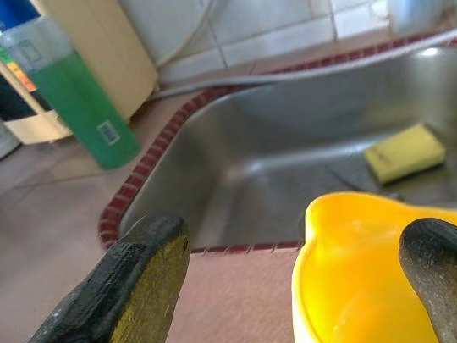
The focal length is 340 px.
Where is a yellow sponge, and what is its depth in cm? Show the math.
Location: (415, 150)
Edge pixels: (371, 170), (437, 140)
Span in pixels = sqrt((437 - 371)^2 + (170 - 140)^2) = 72 px
True span: about 9.5 cm
Distance = focal length * true span / span in pixels = 340 * 9.5 / 72 = 44.9 cm
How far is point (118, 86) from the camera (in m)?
0.476
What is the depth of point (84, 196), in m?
0.409
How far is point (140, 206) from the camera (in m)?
0.393
